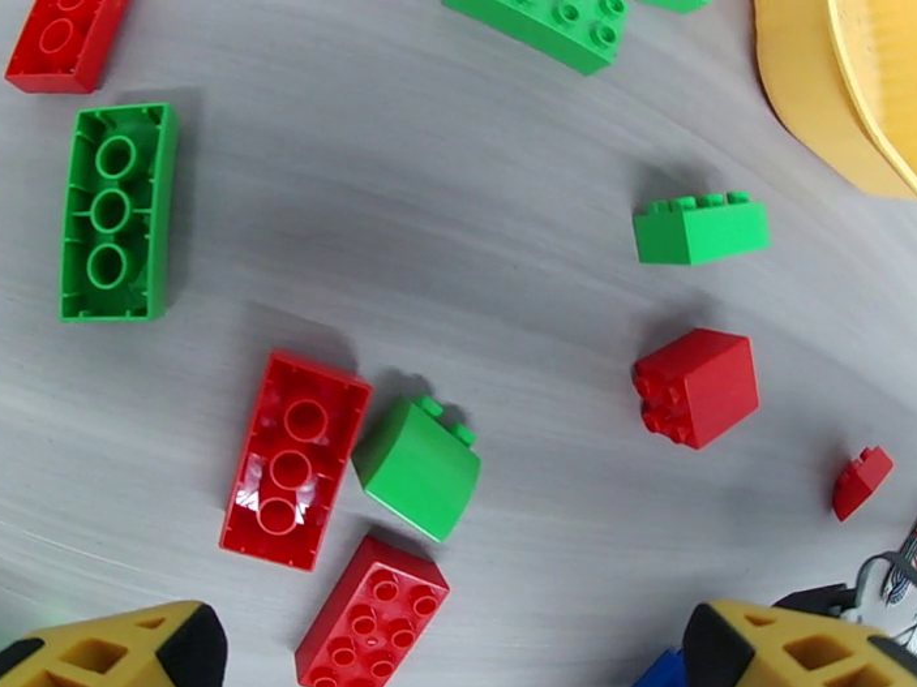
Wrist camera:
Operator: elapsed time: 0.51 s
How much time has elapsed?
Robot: 0.51 s
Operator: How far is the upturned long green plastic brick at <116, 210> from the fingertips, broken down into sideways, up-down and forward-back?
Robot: 98 mm to the left, 68 mm up and 88 mm forward, relative to the hand.
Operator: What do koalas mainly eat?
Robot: Koalas mainly eat eucalyptus leaves.
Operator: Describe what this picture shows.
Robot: Red and green toy building bricks lie scattered on a grey surface, with part of a yellow container at the upper right and gripper fingers at the bottom edge.
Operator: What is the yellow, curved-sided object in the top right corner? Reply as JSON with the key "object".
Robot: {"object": "plastic tub"}
